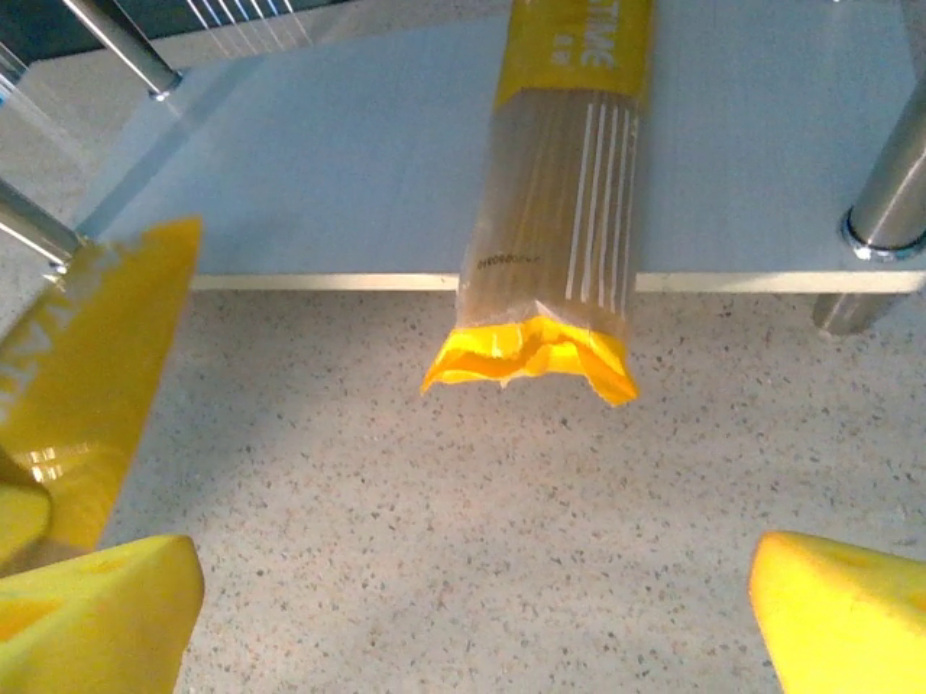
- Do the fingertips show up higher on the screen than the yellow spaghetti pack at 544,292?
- no
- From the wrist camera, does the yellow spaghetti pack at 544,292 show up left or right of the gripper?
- right
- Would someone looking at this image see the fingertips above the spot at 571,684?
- yes
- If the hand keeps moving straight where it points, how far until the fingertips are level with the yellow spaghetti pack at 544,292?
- 13.3 centimeters
